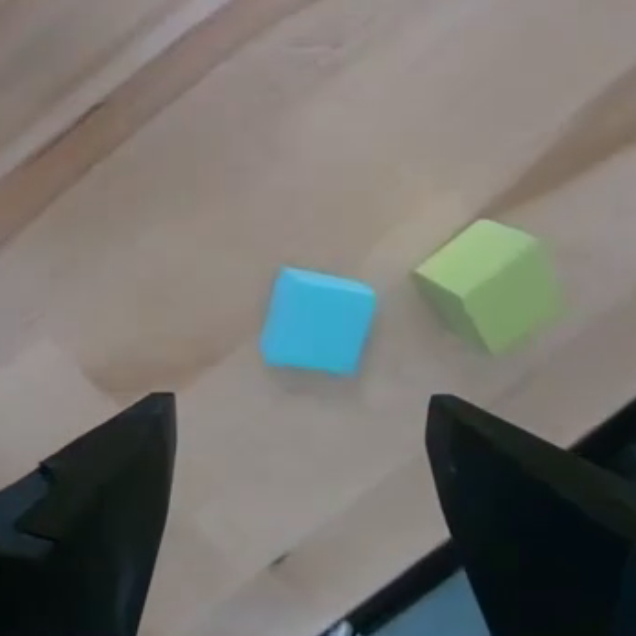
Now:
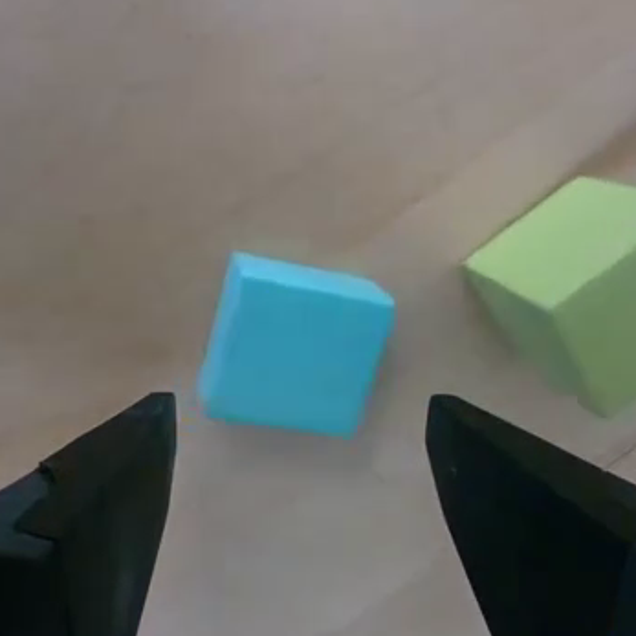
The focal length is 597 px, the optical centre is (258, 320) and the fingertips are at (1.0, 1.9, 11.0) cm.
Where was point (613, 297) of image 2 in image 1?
[493, 290]
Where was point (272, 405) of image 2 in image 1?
[309, 351]
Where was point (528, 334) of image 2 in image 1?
[451, 311]
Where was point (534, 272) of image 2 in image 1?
[452, 276]
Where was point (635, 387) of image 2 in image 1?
[512, 343]
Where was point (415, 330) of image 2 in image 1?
[388, 309]
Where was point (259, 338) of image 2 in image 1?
[302, 312]
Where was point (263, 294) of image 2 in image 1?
[300, 290]
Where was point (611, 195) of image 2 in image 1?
[493, 232]
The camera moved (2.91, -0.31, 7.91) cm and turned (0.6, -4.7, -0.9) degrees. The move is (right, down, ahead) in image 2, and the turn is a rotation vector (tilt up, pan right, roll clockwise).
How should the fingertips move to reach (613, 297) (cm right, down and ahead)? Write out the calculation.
Same point in image 1: (493, 290)
Lens distortion: small
Without the rotation = (493, 290) rotated by (-0.6, 4.7, 0.9) degrees = (552, 299)
Disparity in x = 552 - 613 = -61 px
Pixels from centre = 552 - 258 = 294 px
Depth = (focal length * move right - pixels from centre * move ahead) / disparity = (597 * 2.91 - 294 * 7.91) / (-61) = (1737.27 - 2325.54) / (-61) = -588.27 / (-61) = 9.6 cm
Right of the camera = (x - centre x) * depth / focal length = (613 - 258) * 9.6 / 597 = 5.7 cm
Down from the camera = (y - centre y) * depth / focal length = (297 - 320) * 9.6 / 597 = -0.4 cm
From the fingertips = (right, down, depth) - fingertips = (5.7, -0.4, 9.6) - (1.0, 1.9, 11.0) = (4.7, -2.3, -1.4) cm
Would closing now pinch that exact spot? no
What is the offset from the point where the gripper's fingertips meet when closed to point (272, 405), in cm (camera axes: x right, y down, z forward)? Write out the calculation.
Same point in image 1: (309, 351)
Lens distortion: small
Without the rotation = (309, 351) rotated by (-0.6, 4.7, 0.9) degrees = (358, 359)
Disparity in x = 358 - 272 = 86 px
Pixels from centre = 358 - 258 = 100 px
Depth = (focal length * move right - pixels from centre * move ahead) / disparity = (597 * 2.91 - 100 * 7.91) / 86 = (1737.27 - 791) / 86 = 946.27 / 86 = 11.0 cm
Right of the camera = (x - centre x) * depth / focal length = (272 - 258) * 11.0 / 597 = 0.3 cm
Down from the camera = (y - centre y) * depth / focal length = (405 - 320) * 11.0 / 597 = 1.6 cm
From the fingertips = (right, down, depth) - fingertips = (0.3, 1.6, 11.0) - (1.0, 1.9, 11.0) = (-0.7, -0.3, 0.0) cm
Would closing now pinch that exact spot? yes
